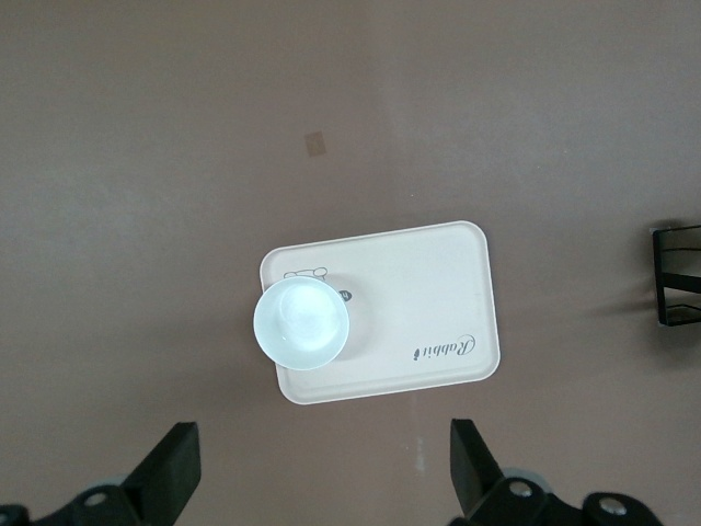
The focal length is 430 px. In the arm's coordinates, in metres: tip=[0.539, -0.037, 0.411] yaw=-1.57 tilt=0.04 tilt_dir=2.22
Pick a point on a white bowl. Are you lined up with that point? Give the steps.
White bowl: pixel (300, 317)
Where the gripper would land: (356, 279)
Gap right in the image ≈ -0.076 m
Gap up in the image ≈ -0.047 m
Image right, in the arm's axes = (cos(yaw), sin(yaw)) = (cos(-1.57), sin(-1.57)) = (0.001, -1.000)
Image up, in the arm's axes = (-sin(yaw), cos(yaw)) = (1.000, 0.001)
Move = gap right × image right + gap up × image up = -0.076 × (0.001, -1.000) + (-0.047) × (1.000, 0.001) = (-0.047, 0.076) m
New position = tip + move = (0.539, -0.037) + (-0.047, 0.076) = (0.492, 0.039) m
Length of the move = √((-0.047)² + 0.076²) = 0.089 m
Lined up (within 0.02 m)? 0.089 ≥ 0.02, so no
